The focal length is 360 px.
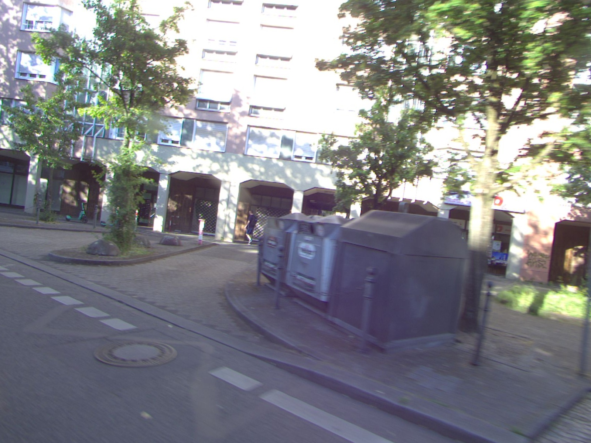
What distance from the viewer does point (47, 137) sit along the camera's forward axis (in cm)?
1687

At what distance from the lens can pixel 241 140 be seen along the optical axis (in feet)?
66.3

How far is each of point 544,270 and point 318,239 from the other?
1724 centimetres

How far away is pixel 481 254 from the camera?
20.1ft

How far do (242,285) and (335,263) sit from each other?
10.5 ft

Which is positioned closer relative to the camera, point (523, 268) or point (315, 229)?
point (315, 229)

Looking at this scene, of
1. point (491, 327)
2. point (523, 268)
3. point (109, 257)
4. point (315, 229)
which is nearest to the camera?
point (315, 229)

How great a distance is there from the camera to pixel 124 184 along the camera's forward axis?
1027cm

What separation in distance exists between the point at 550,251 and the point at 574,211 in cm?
230

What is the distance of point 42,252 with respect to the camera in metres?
9.95

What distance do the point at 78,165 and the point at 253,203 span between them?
11.5 m

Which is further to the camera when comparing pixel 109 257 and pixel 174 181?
pixel 174 181

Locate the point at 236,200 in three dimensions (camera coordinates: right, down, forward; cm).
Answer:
(-319, -111, 2015)

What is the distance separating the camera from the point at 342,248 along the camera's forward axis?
212 inches

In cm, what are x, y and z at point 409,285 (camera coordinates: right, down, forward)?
(150, 81, 470)

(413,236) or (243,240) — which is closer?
(413,236)

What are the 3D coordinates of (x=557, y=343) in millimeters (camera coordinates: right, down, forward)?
(4739, 2110, 6312)

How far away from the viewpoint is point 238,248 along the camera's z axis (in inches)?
710

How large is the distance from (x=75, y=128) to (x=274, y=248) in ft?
49.4

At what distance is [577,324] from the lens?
821cm

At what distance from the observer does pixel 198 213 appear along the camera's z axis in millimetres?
25975

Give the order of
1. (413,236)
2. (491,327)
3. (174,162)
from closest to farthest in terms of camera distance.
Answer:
(413,236) → (491,327) → (174,162)

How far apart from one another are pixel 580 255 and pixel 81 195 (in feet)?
99.2
